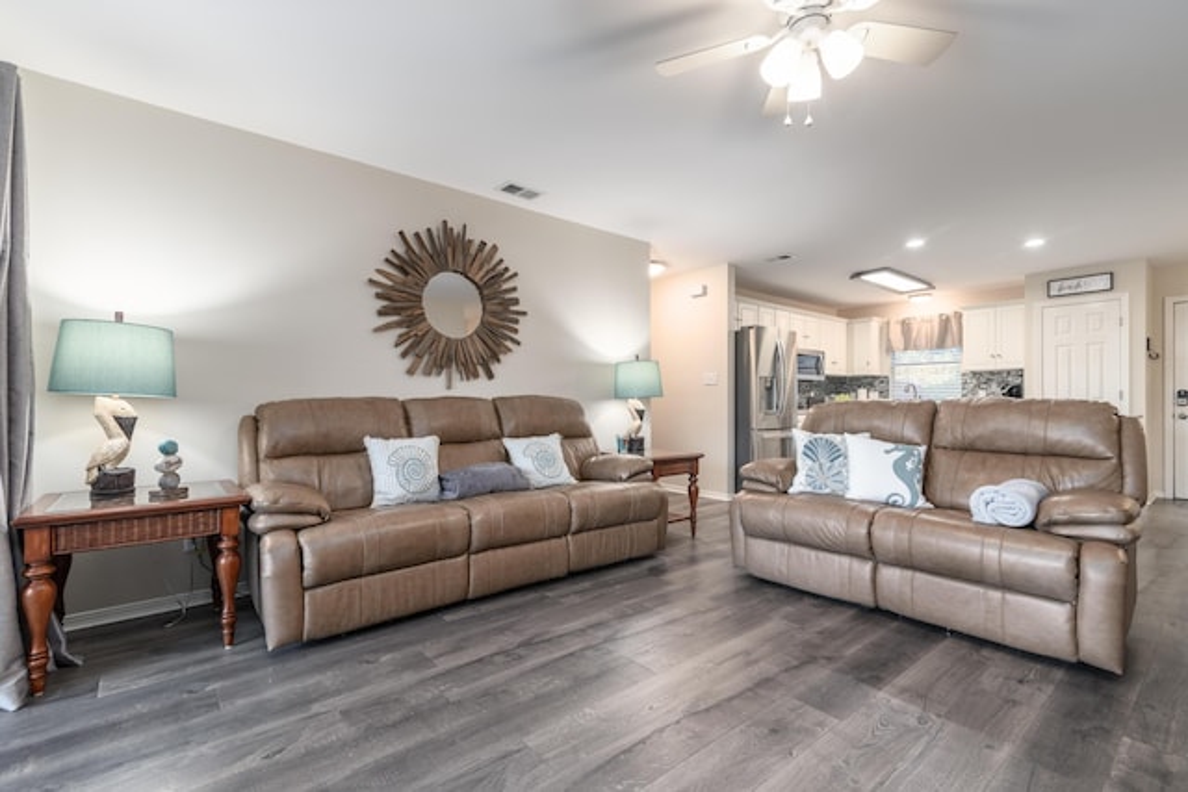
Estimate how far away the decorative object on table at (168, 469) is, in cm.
236.5
